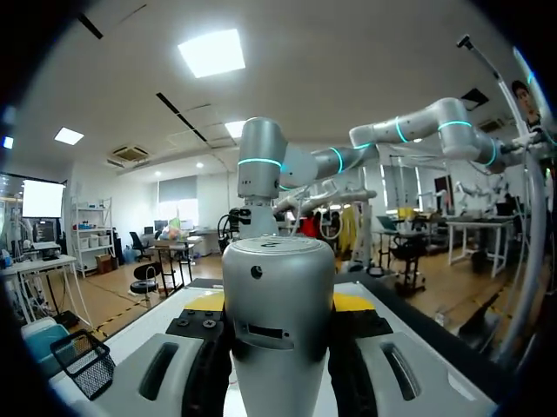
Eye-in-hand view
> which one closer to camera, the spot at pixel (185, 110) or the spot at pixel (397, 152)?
spot at pixel (185, 110)
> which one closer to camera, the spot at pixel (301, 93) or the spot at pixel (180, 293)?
spot at pixel (180, 293)
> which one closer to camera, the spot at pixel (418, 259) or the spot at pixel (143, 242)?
spot at pixel (418, 259)
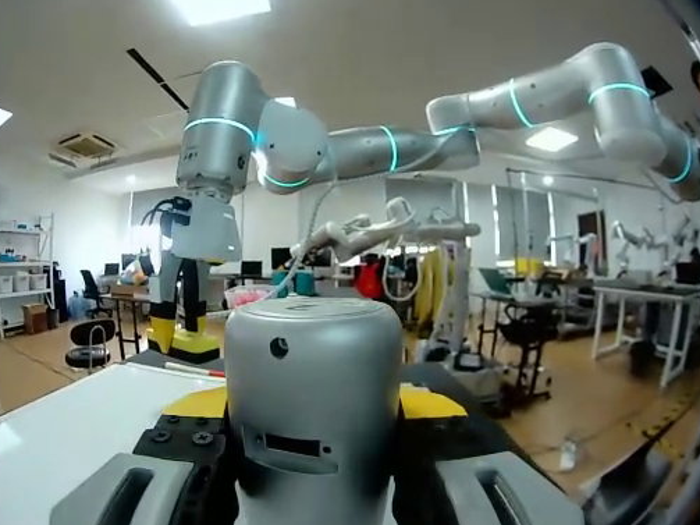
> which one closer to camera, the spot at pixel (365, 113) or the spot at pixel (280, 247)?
spot at pixel (365, 113)
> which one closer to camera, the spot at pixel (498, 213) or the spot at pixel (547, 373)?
spot at pixel (547, 373)
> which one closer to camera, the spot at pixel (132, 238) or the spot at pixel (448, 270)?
spot at pixel (448, 270)
